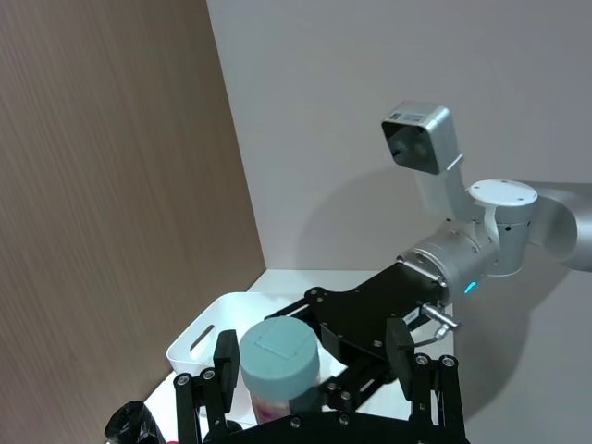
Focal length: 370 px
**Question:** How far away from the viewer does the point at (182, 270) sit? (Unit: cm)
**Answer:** 72.8

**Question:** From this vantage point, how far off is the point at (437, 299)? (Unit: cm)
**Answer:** 28.3

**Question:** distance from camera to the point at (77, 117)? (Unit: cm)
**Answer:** 53.4

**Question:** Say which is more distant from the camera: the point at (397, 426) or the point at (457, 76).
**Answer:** point at (457, 76)

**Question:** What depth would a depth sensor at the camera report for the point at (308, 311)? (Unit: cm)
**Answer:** 27.5

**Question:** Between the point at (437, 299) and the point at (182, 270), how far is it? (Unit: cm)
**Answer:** 56.1

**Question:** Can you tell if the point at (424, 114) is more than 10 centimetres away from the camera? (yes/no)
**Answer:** Yes

